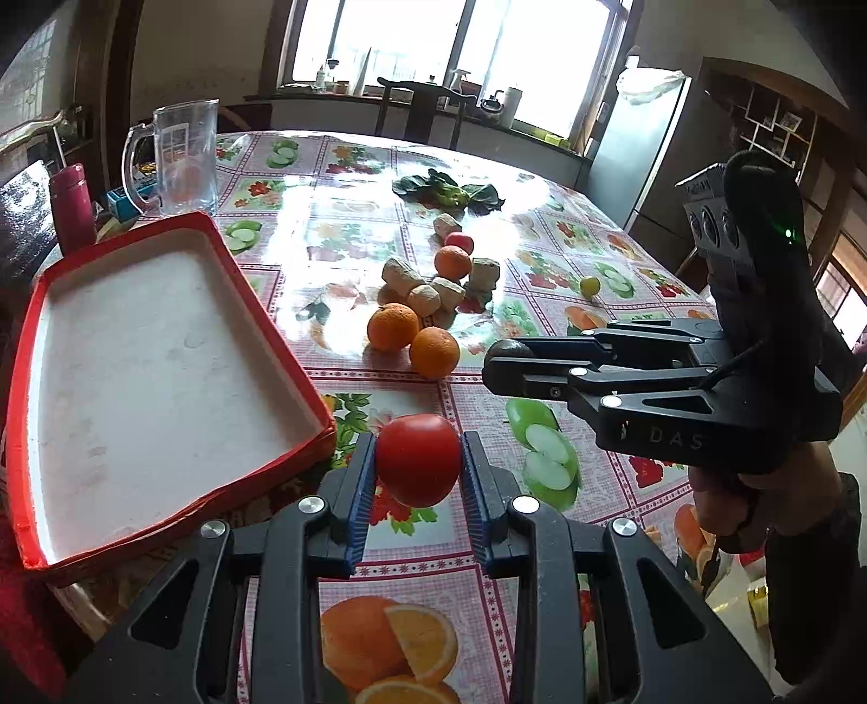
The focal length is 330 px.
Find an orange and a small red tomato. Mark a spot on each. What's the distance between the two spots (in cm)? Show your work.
Orange: pixel (393, 326), depth ≈ 22.2 cm
Small red tomato: pixel (416, 448), depth ≈ 10.7 cm
Gap across the image ≈ 5.2 cm
Depth gap = 22.2 − 10.7 = 11.5 cm
Straight-line distance = √(gap across the image² + depth gap²) = √(5.2² + 11.5²) = 12.6 cm
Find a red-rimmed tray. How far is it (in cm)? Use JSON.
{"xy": [161, 402], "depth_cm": 16.1}
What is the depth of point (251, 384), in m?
0.189
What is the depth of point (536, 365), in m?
0.143
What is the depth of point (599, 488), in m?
0.190
